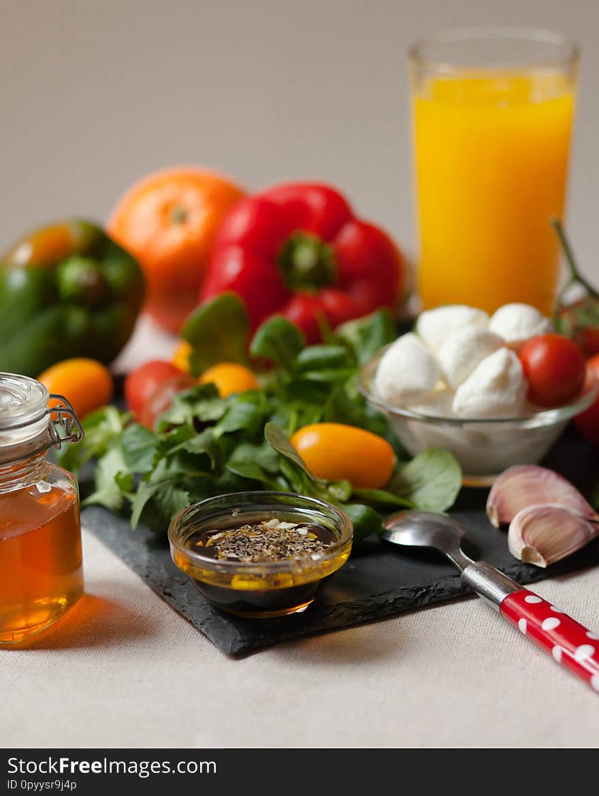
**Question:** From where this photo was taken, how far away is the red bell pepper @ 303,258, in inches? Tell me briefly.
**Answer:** 28.9 inches, roughly.

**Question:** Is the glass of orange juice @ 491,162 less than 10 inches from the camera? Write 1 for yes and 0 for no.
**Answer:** 0

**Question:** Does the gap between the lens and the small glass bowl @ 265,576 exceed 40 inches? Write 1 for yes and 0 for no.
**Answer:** 0

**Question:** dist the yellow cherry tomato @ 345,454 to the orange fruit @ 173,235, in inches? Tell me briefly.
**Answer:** Somewhere around 10.0 inches.

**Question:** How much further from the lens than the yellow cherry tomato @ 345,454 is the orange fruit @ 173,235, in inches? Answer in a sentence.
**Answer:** That's about 8.6 inches.

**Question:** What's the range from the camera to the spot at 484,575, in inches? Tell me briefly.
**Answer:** 20.1 inches or so.

